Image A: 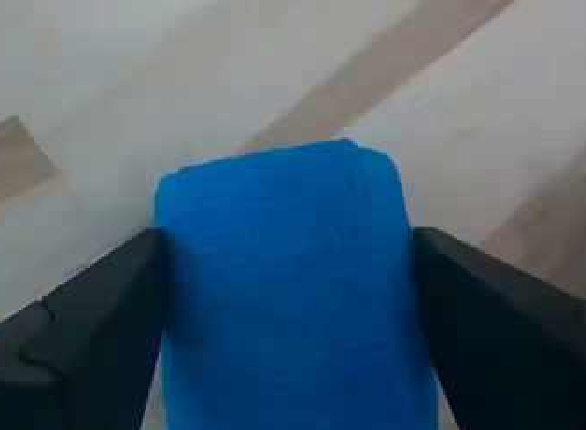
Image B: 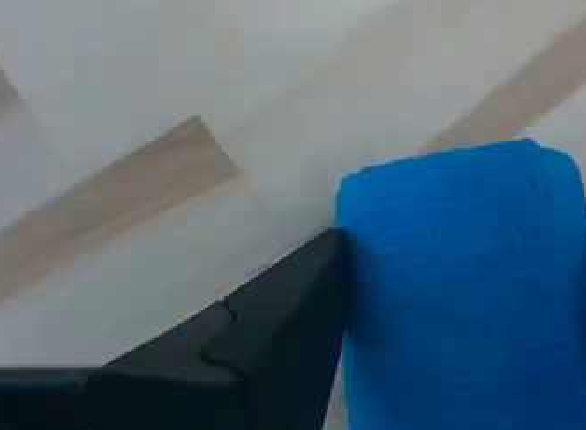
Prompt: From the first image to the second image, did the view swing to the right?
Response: No

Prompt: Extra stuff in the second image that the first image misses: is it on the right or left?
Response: Left

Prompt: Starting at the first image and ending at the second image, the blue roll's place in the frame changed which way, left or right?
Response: Right

